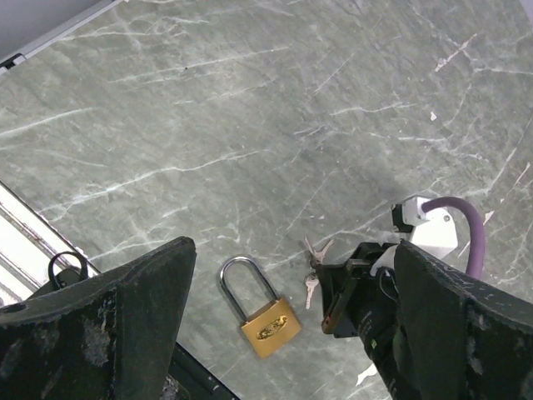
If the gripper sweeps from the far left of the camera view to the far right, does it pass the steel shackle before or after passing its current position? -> before
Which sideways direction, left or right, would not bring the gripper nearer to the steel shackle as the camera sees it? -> right
